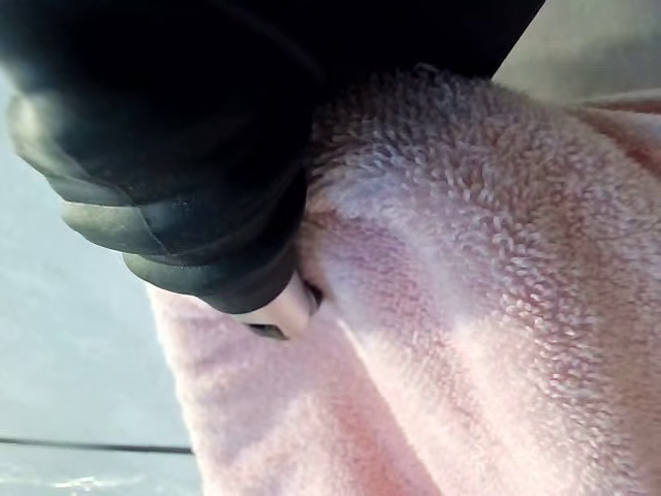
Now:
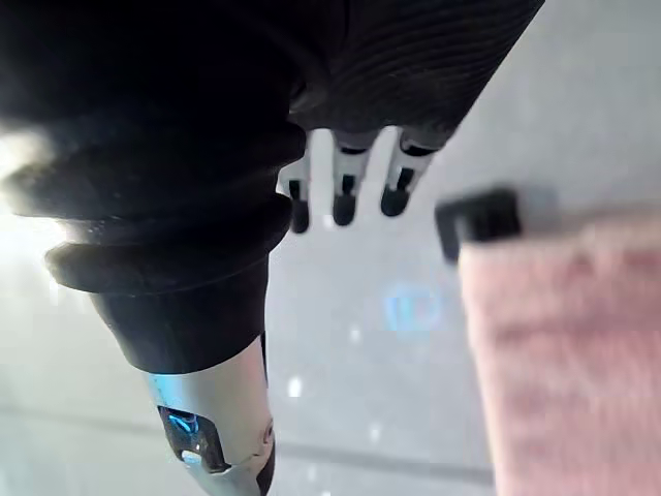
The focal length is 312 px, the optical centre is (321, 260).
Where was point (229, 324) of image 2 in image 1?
on the gripper
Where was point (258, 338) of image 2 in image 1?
on the gripper
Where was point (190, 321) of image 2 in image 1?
on the gripper
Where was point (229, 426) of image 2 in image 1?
moved
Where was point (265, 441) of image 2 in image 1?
moved
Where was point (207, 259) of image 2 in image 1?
on the gripper
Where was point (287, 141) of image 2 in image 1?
on the gripper
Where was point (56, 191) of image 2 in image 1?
moved
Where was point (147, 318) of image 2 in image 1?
on the gripper
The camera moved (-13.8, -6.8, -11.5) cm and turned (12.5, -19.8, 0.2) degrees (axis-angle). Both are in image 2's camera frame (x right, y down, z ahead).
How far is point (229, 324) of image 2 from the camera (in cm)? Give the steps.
In image 1: it moves with the camera, so can't triangulate
Depth ≈ 7.8 cm
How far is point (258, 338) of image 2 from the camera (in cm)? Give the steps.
In image 1: it moves with the camera, so can't triangulate
Depth ≈ 9.1 cm
